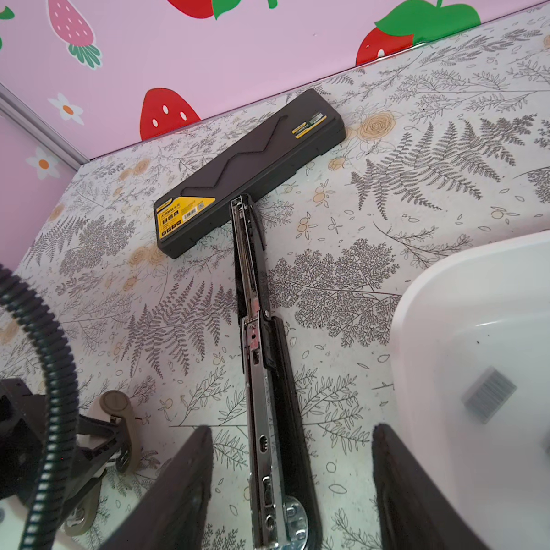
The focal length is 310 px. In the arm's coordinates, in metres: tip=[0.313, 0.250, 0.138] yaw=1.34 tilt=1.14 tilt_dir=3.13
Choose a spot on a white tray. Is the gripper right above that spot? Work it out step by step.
White tray: pixel (522, 306)
Where the gripper would land: (377, 471)
Error right in the image ≈ 0.101 m
Error up in the image ≈ 0.073 m
Image right, in the arm's axes = (cos(yaw), sin(yaw)) = (cos(1.34), sin(1.34)) = (0.229, 0.973)
Image up, in the arm's axes = (-sin(yaw), cos(yaw)) = (-0.973, 0.229)
Move = error right × image right + error up × image up = 0.101 × (0.229, 0.973) + 0.073 × (-0.973, 0.229) = (-0.048, 0.115) m
New position = tip + move = (0.313, 0.250) + (-0.048, 0.115) = (0.265, 0.365) m
Distance to move = √((-0.048)² + 0.115²) = 0.125 m
Lined up (within 0.02 m)? 0.125 ≥ 0.02, so no
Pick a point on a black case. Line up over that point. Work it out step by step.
Black case: pixel (290, 138)
Where the gripper would land: (377, 471)
Error right in the image ≈ -0.039 m
Error up in the image ≈ 0.297 m
Image right, in the arm's axes = (cos(yaw), sin(yaw)) = (cos(1.34), sin(1.34)) = (0.229, 0.973)
Image up, in the arm's axes = (-sin(yaw), cos(yaw)) = (-0.973, 0.229)
Move = error right × image right + error up × image up = -0.039 × (0.229, 0.973) + 0.297 × (-0.973, 0.229) = (-0.298, 0.030) m
New position = tip + move = (0.313, 0.250) + (-0.298, 0.030) = (0.015, 0.280) m
Distance to move = √((-0.298)² + 0.030²) = 0.300 m
Lined up before moving (within 0.02 m)? 0.300 ≥ 0.02, so no
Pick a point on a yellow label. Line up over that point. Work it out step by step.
Yellow label: pixel (183, 207)
Where the gripper would land: (377, 471)
Error right in the image ≈ -0.182 m
Error up in the image ≈ 0.259 m
Image right, in the arm's axes = (cos(yaw), sin(yaw)) = (cos(1.34), sin(1.34)) = (0.229, 0.973)
Image up, in the arm's axes = (-sin(yaw), cos(yaw)) = (-0.973, 0.229)
Move = error right × image right + error up × image up = -0.182 × (0.229, 0.973) + 0.259 × (-0.973, 0.229) = (-0.294, -0.118) m
New position = tip + move = (0.313, 0.250) + (-0.294, -0.118) = (0.019, 0.132) m
Distance to move = √((-0.294)² + (-0.118)²) = 0.317 m
Lined up before moving (within 0.02 m)? 0.317 ≥ 0.02, so no
